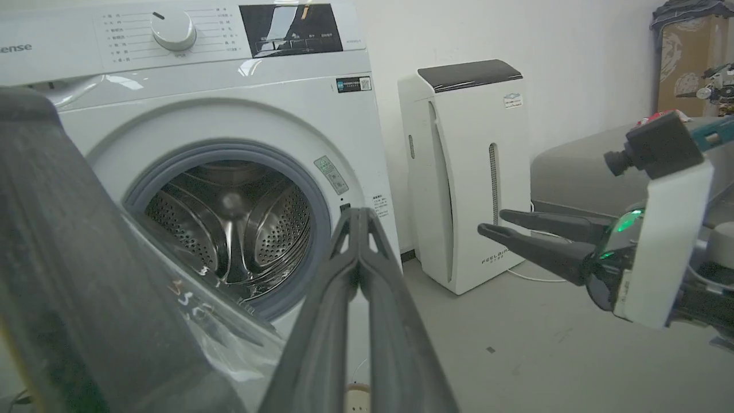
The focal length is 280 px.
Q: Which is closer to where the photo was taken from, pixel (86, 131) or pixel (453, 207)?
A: pixel (86, 131)
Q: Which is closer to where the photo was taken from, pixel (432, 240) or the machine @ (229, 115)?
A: machine @ (229, 115)
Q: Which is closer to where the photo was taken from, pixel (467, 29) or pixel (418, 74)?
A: pixel (418, 74)
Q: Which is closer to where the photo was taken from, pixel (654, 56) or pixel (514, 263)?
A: pixel (514, 263)
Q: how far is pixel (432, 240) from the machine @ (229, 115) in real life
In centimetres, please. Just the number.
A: 77.3
